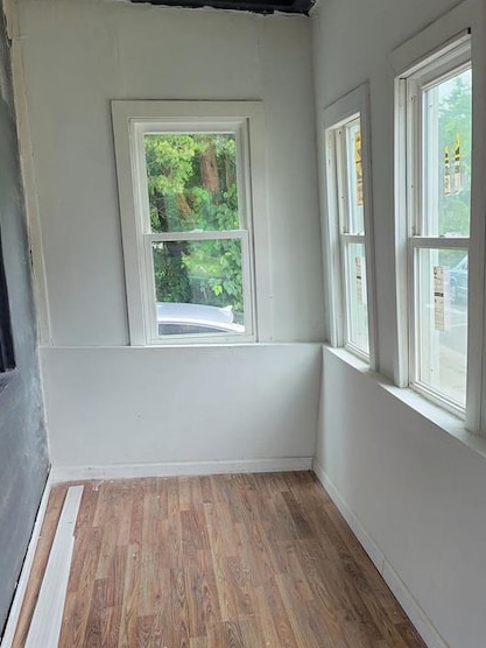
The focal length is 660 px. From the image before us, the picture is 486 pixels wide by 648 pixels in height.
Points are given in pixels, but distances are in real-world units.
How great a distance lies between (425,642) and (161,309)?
2.60 m

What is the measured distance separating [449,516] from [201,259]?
2496mm

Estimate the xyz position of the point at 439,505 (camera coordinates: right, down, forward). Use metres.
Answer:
(0.70, 0.65, 2.28)

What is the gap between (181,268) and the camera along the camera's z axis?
4227mm

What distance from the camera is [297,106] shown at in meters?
4.17

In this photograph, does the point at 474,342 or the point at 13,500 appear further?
the point at 13,500

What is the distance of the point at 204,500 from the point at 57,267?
1.65 m

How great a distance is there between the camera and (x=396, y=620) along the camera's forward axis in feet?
8.28

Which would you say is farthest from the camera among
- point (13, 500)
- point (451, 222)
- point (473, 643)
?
point (13, 500)

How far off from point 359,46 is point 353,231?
0.95 m

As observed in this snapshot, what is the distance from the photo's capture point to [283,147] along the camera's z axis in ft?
13.7

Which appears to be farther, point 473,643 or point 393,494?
point 393,494

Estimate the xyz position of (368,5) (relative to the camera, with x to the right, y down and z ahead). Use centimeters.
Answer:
(56, -138, 300)

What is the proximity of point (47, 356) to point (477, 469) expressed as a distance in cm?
290

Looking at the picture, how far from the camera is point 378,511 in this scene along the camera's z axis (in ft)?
9.81

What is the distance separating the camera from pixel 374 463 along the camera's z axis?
3.05 metres

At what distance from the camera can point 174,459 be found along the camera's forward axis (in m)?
4.35

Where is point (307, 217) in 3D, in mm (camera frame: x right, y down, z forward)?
(408, -665, 4231)

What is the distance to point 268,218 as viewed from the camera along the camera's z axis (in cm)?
421

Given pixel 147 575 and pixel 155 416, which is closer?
pixel 147 575

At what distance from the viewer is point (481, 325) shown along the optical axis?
2.06m

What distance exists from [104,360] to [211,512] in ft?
3.85

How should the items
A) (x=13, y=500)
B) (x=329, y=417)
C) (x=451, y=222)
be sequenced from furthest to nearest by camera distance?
(x=329, y=417)
(x=13, y=500)
(x=451, y=222)
